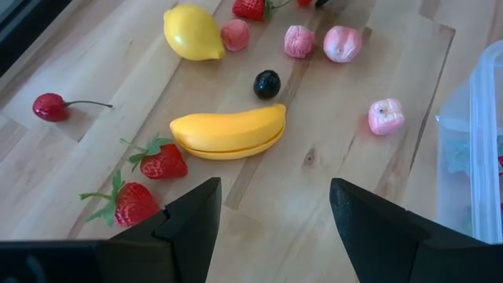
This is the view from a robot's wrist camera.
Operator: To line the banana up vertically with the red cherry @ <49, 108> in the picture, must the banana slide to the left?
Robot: yes
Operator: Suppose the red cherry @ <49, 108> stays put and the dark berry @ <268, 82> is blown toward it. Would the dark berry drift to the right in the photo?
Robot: no
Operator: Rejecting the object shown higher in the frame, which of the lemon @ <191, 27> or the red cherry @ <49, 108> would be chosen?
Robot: the red cherry
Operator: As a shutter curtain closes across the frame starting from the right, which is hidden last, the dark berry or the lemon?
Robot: the lemon
